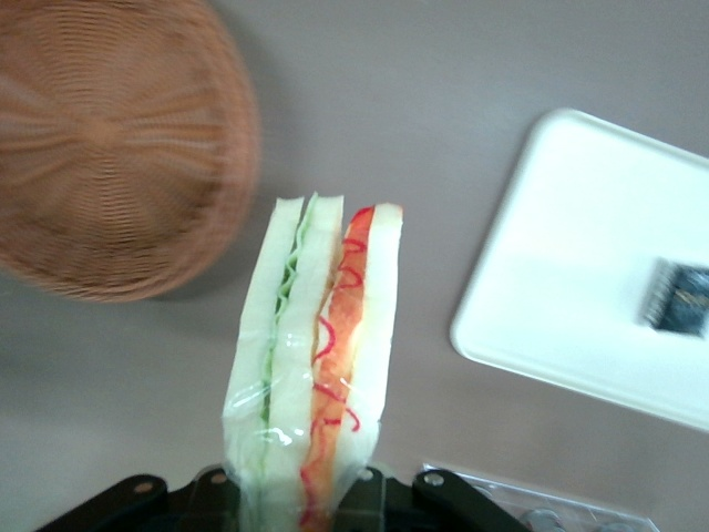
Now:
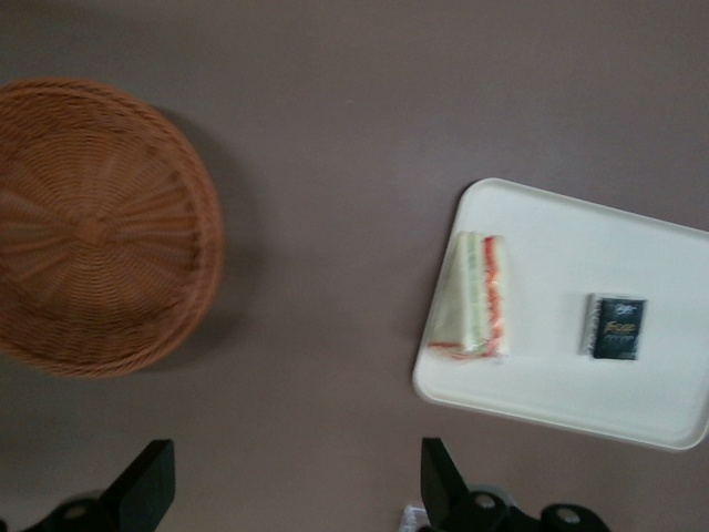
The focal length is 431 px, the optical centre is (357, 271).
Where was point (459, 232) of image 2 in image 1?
[524, 168]
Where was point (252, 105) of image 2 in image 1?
out of view
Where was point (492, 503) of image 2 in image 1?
on the gripper
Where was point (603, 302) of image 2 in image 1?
[675, 268]
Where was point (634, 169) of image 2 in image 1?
out of view
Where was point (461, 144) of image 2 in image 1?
[541, 65]
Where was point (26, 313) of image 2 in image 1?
[26, 221]
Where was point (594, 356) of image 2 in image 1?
[654, 327]
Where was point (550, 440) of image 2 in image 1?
[588, 411]
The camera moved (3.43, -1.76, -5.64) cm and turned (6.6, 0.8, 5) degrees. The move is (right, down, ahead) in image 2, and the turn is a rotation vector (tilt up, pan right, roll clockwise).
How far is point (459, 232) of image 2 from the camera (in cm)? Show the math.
Match in image 1: (524, 168)
Lens distortion: small
Without the rotation = (524, 168) rotated by (-6.6, -0.8, -5) degrees = (506, 206)
Parallax in x = 506 − 459 = 47 px
Pixels from centre = 506 − 357 = 149 px
Depth = (focal length × move right − pixels from centre × move ahead) / parallax = (431 × 3.43 − 149 × (-5.64)) / 47 = (1478.33 − (-840.36)) / 47 = 2318.69 / 47 = 49.3 cm
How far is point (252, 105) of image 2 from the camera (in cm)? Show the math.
Match in image 1: out of view, so can't triangulate
Depth by eye ≈ 46.0 cm
